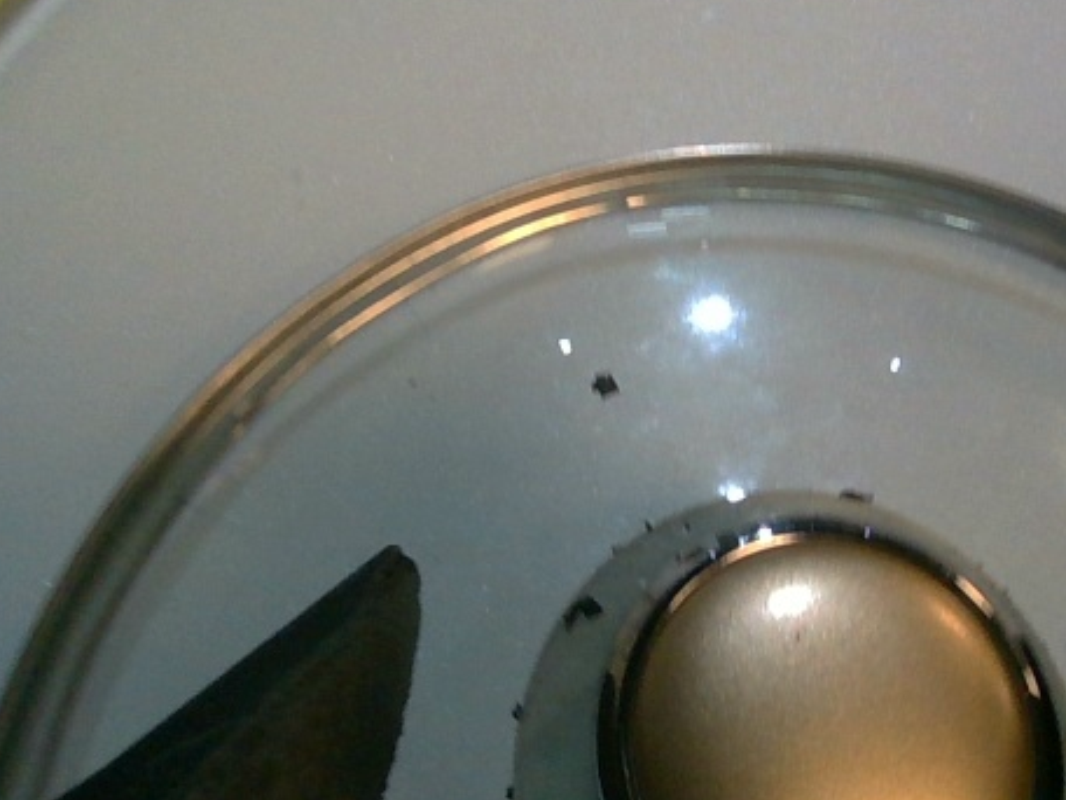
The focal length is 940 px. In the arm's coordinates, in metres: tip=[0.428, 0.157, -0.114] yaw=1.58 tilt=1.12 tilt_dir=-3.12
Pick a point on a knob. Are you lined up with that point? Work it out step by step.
Knob: at (835, 740)
Where the gripper would land, going straight down: (753, 587)
Gap right in the image ≈ 0.007 m
Gap up in the image ≈ -0.018 m
Image right, in the arm's axes = (cos(yaw), sin(yaw)) = (cos(1.58), sin(1.58)) = (-0.009, 1.000)
Image up, in the arm's axes = (-sin(yaw), cos(yaw)) = (-1.000, -0.009)
Move = gap right * image right + gap up * image up = 0.007 * (-0.009, 1.000) + (-0.018) * (-1.000, -0.009) = (0.018, 0.007) m
Target = tip + move = (0.428, 0.157) + (0.018, 0.007) = (0.446, 0.164) m
Distance to move = sqrt(0.018^2 + 0.007^2) = 0.019 m
Lined up (within 0.02 m)? 0.019 < 0.02, so yes
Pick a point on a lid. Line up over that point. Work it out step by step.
Lid: at (396, 424)
Where the gripper would land, going straight down: (753, 587)
Gap right in the image ≈ -0.061 m
Gap up in the image ≈ 0.053 m
Image right, in the arm's axes = (cos(yaw), sin(yaw)) = (cos(1.58), sin(1.58)) = (-0.009, 1.000)
Image up, in the arm's axes = (-sin(yaw), cos(yaw)) = (-1.000, -0.009)
Move = gap right * image right + gap up * image up = -0.061 * (-0.009, 1.000) + 0.053 * (-1.000, -0.009) = (-0.052, -0.061) m
Target = tip + move = (0.428, 0.157) + (-0.052, -0.061) = (0.376, 0.096) m
Distance to move = sqrt((-0.052)^2 + (-0.061)^2) = 0.080 m
Lined up to begin with (within 0.02 m)? 0.080 >= 0.02, so no
